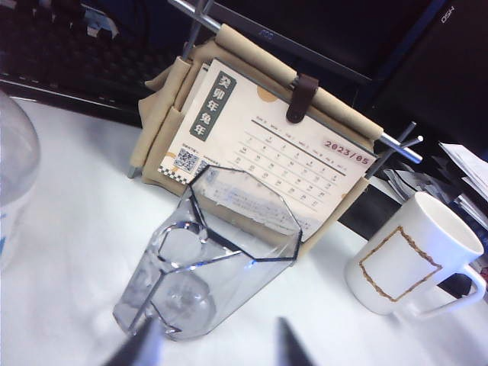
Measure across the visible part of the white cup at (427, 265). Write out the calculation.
Actual size ≈ 13.2 cm
Edges: (380, 313), (467, 226)
Size in the image = sqrt((467 - 380)^2 + (313 - 226)^2) = 123 px
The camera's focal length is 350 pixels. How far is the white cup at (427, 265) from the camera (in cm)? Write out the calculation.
Distance from the camera = focal length * actual size / size in the image = 350 * 13.2 / 123 = 37.6 cm
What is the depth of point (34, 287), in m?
0.219
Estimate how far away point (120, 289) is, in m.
0.249
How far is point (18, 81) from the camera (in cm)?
32.9
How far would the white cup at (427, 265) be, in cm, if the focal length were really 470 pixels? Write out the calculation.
Distance from the camera = focal length * actual size / size in the image = 470 * 13.2 / 123 = 50.4 cm
